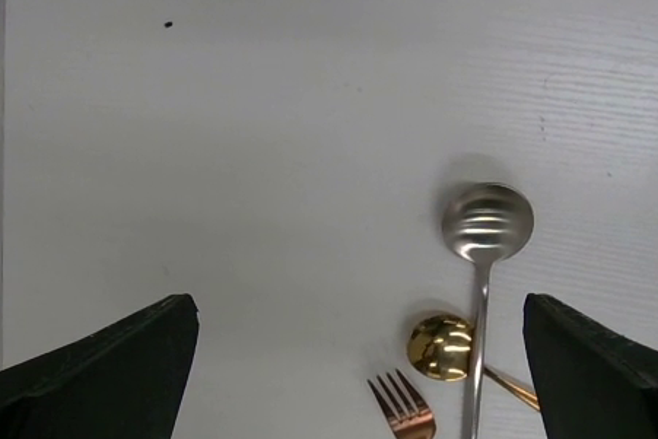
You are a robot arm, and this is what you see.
- Which way must you shift to be aligned with the silver spoon at (488,222): left or right?
= right
- Sideways distance, fingertips to the gold fork at (410,419), in cm? Count left as positive.
= -2.6
- How far apart sideways are the gripper tips and the gold spoon at (439,342), and in what direction, in cm? Positive means left.
= -4.1
- how much further forward from fingertips to the gold fork at (410,419)
Measure in cm.
= 5.1
- Question for the scene: gripper goes 15 centimetres ahead in its facing direction — is the silver spoon at (488,222) still beyond it?
= no
